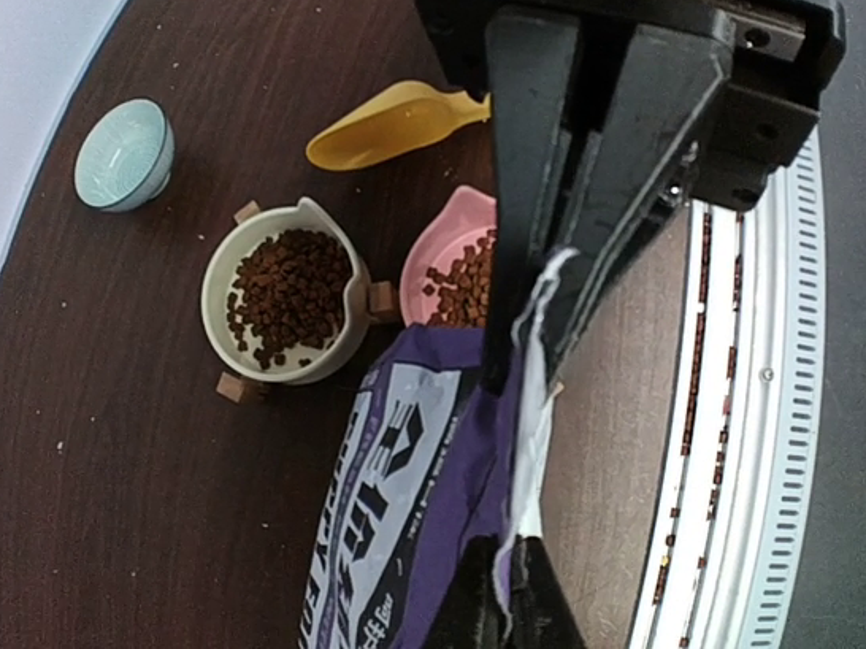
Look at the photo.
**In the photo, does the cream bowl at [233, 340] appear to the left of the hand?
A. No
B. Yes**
B.

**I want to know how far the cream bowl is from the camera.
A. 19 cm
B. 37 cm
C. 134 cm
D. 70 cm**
B.

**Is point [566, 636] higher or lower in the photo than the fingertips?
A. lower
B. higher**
A.

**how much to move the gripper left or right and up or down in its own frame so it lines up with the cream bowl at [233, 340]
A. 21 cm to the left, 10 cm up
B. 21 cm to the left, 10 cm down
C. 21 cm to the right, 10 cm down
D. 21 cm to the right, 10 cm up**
B.

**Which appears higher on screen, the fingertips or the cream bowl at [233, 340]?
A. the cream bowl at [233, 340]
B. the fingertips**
A.

